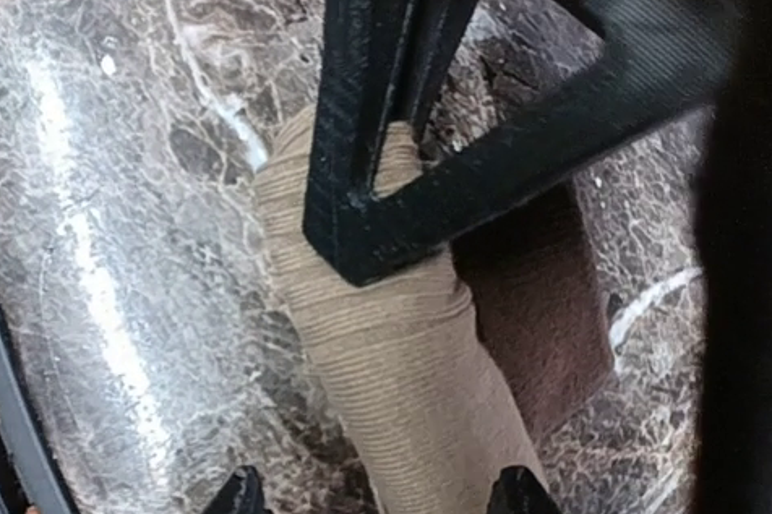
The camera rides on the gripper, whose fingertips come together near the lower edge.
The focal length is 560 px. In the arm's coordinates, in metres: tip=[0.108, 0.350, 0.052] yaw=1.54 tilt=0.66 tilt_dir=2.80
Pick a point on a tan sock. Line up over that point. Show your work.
Tan sock: at (420, 399)
Spot straight below the gripper: (359, 469)
Offset right in the picture ~ 0.010 m
Offset up in the picture ~ 0.013 m
Picture right, in the arm's axes = (cos(yaw), sin(yaw)) = (cos(1.54), sin(1.54)) = (0.031, 1.000)
Picture up, in the arm's axes = (-sin(yaw), cos(yaw)) = (-1.000, 0.031)
Move = offset right * picture right + offset up * picture up = 0.010 * (0.031, 1.000) + 0.013 * (-1.000, 0.031) = (-0.013, 0.010) m
New position = tip + move = (0.108, 0.350) + (-0.013, 0.010) = (0.095, 0.360) m
Distance to move = sqrt((-0.013)**2 + 0.010**2) = 0.016 m
Lined up to begin with (within 0.02 m)? 0.016 < 0.02, so yes
